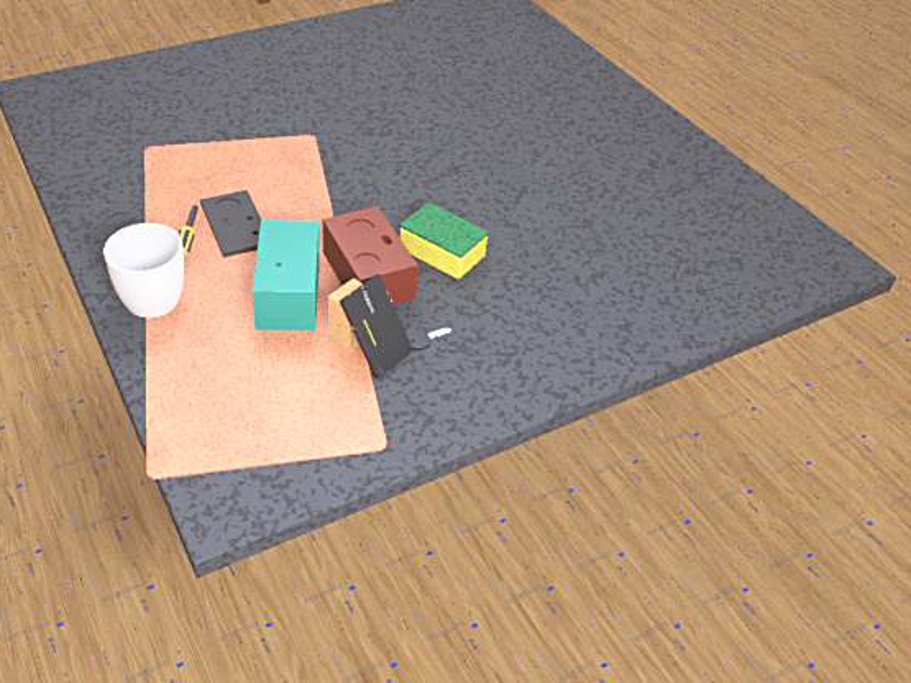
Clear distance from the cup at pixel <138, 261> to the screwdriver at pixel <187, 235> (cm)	3.4 cm
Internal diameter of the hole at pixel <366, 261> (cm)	3.0 cm
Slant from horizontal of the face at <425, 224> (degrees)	0 deg
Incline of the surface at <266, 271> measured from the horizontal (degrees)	0 deg
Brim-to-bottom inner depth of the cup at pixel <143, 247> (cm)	7.4 cm
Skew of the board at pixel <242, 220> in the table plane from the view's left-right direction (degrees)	65 deg
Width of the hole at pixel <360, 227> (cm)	3.3 cm
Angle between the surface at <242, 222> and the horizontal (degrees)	2 deg
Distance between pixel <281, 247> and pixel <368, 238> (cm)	10.6 cm
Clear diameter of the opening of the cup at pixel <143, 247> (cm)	8.1 cm
